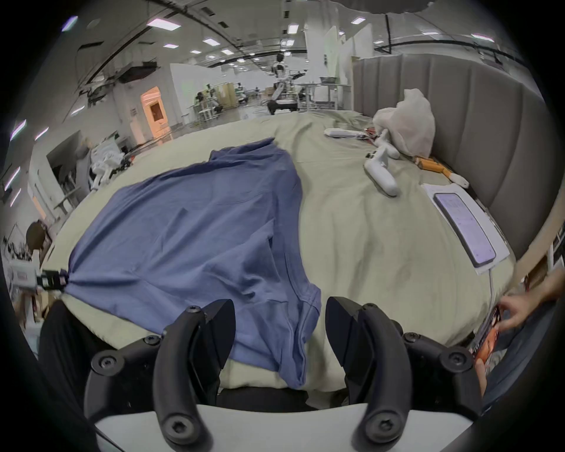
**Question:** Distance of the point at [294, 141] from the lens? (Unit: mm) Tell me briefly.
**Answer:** I'd estimate 453 mm.

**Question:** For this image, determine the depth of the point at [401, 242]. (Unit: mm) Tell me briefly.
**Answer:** Its depth is about 181 mm.

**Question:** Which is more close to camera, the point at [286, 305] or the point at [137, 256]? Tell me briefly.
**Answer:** The point at [286, 305] is closer.

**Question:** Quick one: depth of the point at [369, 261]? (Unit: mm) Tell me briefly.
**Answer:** 171 mm, roughly.

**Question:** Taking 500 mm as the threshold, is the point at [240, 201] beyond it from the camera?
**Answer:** no

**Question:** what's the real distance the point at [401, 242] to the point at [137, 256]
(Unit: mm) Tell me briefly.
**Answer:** The distance is about 387 mm.

